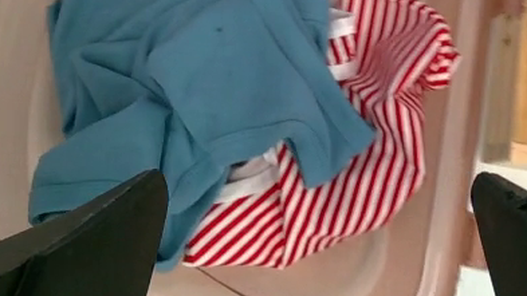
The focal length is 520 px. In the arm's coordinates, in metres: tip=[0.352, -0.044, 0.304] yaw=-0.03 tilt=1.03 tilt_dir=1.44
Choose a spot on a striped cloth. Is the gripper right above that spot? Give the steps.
Striped cloth: at (288, 223)
Spot straight below the gripper: (270, 191)
Offset right in the picture: about 0.013 m
Offset up in the picture: about -0.022 m
Picture right, in the arm's axes = (cos(yaw), sin(yaw)) = (cos(-0.03), sin(-0.03)) = (1.000, -0.030)
Picture up, in the arm's axes = (-sin(yaw), cos(yaw)) = (0.030, 1.000)
Move = offset right * picture right + offset up * picture up = 0.013 * (1.000, -0.030) + (-0.022) * (0.030, 1.000) = (0.012, -0.022) m
Target = tip + move = (0.352, -0.044) + (0.012, -0.022) = (0.364, -0.066) m
Distance to move = sqrt(0.012^2 + (-0.022)^2) = 0.025 m
Lined up (within 0.02 m)? 0.025 >= 0.02, so no
